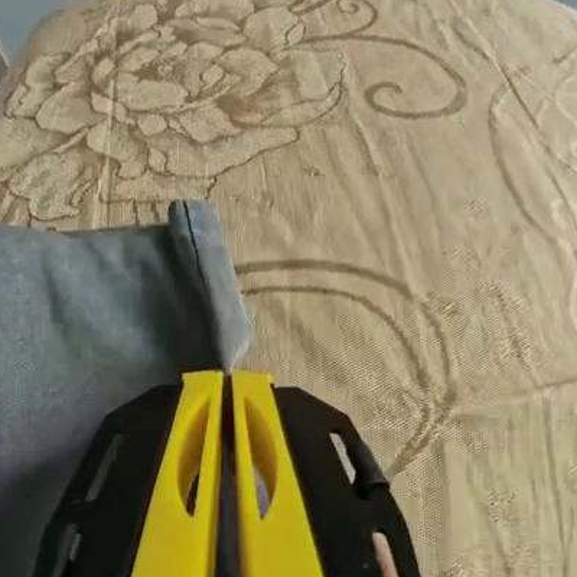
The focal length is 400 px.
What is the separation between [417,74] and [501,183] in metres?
0.137

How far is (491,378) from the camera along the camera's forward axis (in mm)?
234

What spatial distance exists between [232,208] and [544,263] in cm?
22.9

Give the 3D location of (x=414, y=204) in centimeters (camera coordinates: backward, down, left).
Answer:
(-28.9, -6.3, -9.1)

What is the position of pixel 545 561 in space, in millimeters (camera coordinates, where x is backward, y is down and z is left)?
(-184, 154, -169)

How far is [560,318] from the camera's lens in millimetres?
256

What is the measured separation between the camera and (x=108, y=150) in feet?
0.976

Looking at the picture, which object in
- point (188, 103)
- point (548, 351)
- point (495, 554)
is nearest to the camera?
point (495, 554)

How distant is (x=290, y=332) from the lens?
239 mm

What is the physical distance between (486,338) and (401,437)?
0.292ft

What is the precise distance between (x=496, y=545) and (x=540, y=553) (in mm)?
35

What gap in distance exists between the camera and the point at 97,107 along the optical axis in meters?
0.320

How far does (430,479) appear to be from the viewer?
0.672ft

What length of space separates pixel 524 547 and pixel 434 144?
297mm

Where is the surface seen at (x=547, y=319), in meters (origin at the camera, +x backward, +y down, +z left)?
(-0.255, 0.012, -0.182)

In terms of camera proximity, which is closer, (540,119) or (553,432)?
(553,432)

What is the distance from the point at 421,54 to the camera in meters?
0.375

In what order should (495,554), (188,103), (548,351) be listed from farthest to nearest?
1. (188,103)
2. (548,351)
3. (495,554)

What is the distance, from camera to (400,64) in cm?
36.5

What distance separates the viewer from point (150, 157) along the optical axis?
296mm

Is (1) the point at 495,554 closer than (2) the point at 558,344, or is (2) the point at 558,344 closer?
(1) the point at 495,554

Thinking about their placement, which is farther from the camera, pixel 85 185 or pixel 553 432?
pixel 85 185

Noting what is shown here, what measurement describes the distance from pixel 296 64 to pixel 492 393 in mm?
317
